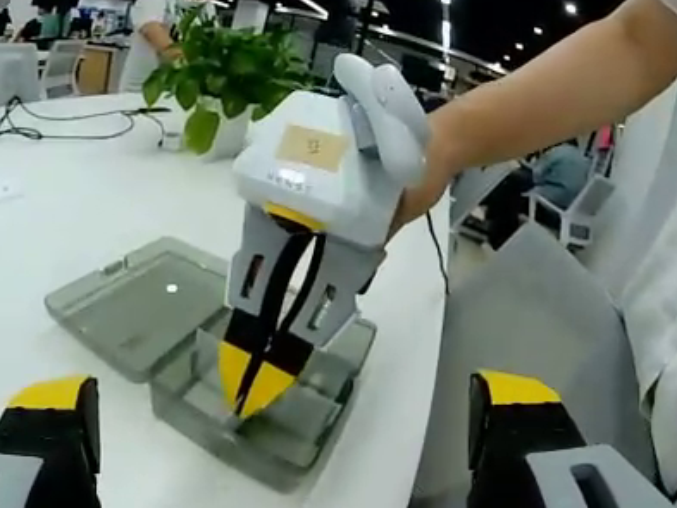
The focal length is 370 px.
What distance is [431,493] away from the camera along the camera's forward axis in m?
0.23

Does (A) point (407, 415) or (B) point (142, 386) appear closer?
(B) point (142, 386)

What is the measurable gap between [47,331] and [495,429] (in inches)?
12.18

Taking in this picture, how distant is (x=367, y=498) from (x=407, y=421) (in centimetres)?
8.7

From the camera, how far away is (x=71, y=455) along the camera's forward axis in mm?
57

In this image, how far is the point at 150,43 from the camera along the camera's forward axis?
3.781 ft

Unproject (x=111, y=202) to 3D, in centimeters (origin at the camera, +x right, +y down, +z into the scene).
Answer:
(-31.0, -6.7, 42.5)

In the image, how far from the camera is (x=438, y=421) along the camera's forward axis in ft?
0.99

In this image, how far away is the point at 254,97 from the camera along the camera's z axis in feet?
2.13

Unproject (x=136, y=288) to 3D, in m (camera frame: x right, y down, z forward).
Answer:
(-0.173, 0.033, 0.281)

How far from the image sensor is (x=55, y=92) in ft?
6.19

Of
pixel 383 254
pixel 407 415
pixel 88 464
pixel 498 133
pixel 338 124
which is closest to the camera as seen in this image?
pixel 88 464

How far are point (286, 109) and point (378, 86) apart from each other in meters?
0.04

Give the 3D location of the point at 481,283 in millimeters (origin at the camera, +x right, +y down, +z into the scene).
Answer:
(188, 40, 449)

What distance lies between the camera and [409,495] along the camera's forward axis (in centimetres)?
22.0

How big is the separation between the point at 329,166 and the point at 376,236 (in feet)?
0.15

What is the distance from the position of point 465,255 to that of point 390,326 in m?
2.37

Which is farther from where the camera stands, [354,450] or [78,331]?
[354,450]

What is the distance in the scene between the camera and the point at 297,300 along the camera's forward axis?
197mm

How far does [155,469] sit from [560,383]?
305 mm

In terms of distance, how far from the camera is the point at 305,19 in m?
4.70

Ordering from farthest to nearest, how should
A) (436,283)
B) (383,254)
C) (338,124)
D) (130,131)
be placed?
1. (130,131)
2. (436,283)
3. (383,254)
4. (338,124)

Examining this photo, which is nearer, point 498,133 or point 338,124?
point 338,124
